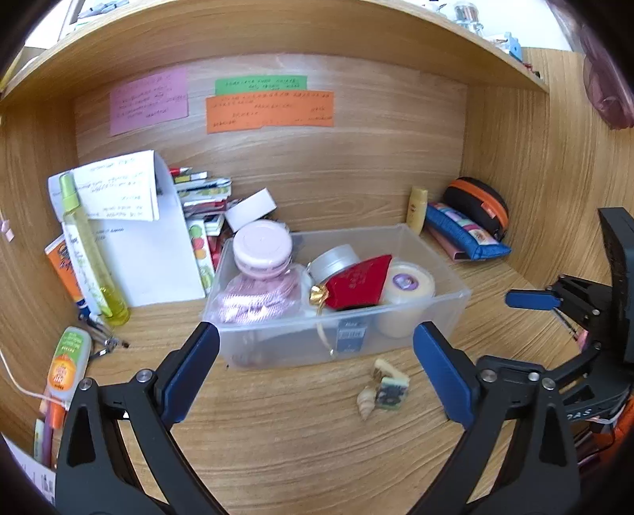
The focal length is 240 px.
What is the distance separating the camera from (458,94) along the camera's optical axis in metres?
0.38

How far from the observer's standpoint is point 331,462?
14.5 centimetres

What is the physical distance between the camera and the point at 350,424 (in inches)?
6.95

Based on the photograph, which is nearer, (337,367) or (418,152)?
(337,367)

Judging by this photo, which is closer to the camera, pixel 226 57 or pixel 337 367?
pixel 337 367

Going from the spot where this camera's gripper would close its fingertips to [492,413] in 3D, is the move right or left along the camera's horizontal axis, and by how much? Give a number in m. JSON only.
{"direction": "right", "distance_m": 0.051}

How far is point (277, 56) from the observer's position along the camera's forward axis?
0.932ft

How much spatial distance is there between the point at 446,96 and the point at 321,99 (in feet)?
0.92

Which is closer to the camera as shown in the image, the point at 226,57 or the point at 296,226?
the point at 226,57

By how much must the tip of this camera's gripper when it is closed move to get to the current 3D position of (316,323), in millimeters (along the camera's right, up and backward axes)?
(0, -20, -65)

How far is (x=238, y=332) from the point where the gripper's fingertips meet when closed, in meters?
0.09

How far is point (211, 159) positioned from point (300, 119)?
0.16 metres

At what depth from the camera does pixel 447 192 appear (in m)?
0.46

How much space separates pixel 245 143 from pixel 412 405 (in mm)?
418

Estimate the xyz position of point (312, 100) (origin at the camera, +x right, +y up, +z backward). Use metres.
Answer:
(-0.007, 0.256, -0.341)

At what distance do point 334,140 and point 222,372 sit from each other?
386mm

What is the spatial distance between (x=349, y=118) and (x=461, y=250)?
0.30m

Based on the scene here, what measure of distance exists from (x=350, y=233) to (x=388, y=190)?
0.627ft

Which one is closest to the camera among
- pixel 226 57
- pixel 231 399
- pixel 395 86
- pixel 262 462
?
pixel 262 462

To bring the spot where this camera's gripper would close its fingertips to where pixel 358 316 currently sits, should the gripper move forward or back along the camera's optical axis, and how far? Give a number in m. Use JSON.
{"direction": "forward", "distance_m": 0.068}

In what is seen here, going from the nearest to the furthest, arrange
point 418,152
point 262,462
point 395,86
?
point 262,462
point 395,86
point 418,152

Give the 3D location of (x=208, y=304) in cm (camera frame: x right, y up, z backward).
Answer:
(-10.0, -4.4, -20.4)

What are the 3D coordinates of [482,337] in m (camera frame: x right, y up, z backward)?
(0.212, -0.105, -0.249)

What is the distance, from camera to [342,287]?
247 mm

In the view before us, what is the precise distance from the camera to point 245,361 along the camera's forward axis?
21.6cm

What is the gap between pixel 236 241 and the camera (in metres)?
0.24

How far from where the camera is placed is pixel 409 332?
0.23 metres
